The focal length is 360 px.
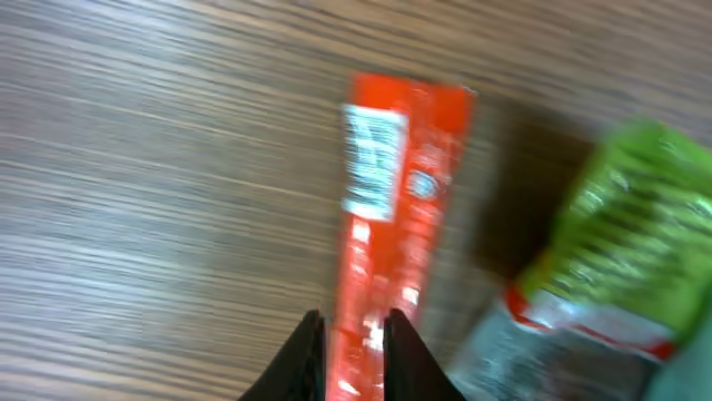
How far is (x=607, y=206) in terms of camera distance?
0.328 ft

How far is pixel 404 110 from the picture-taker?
101 mm

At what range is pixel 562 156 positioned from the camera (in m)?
0.122

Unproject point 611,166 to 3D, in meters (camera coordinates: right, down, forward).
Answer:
(0.069, -0.010, 0.097)

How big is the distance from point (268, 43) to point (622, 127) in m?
0.119

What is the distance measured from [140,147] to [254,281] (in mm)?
58

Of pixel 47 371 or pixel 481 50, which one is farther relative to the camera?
pixel 47 371

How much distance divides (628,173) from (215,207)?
124 millimetres

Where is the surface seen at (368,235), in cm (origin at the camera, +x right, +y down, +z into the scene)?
(0.4, 1.0, 11.1)

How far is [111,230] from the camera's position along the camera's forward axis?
121 millimetres

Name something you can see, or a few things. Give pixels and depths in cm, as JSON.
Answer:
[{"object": "white barcode label", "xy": [373, 162], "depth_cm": 10.5}, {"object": "red packet", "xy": [396, 212], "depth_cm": 10.9}]

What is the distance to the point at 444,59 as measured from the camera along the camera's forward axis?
0.111 meters

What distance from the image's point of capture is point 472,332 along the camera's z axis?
0.142 meters

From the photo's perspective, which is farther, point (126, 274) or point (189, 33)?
point (126, 274)

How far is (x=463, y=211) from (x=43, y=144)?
13.8 cm

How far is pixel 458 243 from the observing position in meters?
0.130

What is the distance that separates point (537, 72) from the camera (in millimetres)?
114
